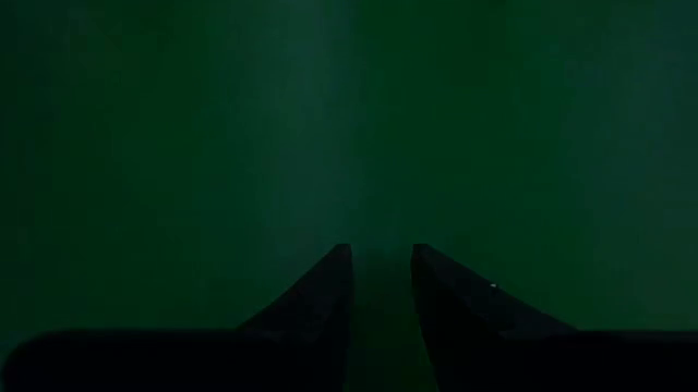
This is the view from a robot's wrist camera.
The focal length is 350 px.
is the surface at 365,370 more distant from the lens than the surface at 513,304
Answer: yep
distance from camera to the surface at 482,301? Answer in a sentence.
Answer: It's roughly 0.069 m from the lens.
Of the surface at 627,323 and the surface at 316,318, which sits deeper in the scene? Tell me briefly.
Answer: Probably the surface at 627,323.
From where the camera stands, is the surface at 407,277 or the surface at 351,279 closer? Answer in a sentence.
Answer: That's the surface at 351,279.
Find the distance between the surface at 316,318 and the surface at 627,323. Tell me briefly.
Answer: Around 0.113 m, point to point.
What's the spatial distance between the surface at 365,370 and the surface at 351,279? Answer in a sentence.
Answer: My estimate is 0.036 m.
